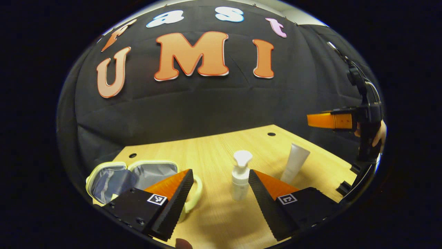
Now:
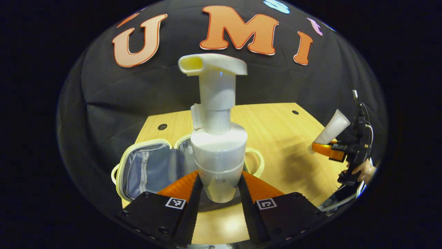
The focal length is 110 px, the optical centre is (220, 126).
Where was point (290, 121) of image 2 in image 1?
[264, 144]
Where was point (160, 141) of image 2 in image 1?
[122, 163]
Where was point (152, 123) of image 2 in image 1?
[126, 152]
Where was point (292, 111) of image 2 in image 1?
[268, 133]
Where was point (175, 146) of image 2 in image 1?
[129, 168]
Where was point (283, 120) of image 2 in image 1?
[254, 145]
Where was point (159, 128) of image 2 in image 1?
[130, 156]
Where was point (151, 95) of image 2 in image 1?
[124, 126]
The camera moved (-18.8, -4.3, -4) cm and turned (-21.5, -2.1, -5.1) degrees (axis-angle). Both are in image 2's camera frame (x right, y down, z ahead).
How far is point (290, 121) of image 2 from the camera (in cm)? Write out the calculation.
In image 1: (264, 144)
Lens distortion: too large to triangulate
Depth by eye ≈ 60.0 cm
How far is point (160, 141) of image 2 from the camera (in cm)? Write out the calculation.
In image 1: (122, 163)
Lens distortion: too large to triangulate
Depth by eye ≈ 41.3 cm
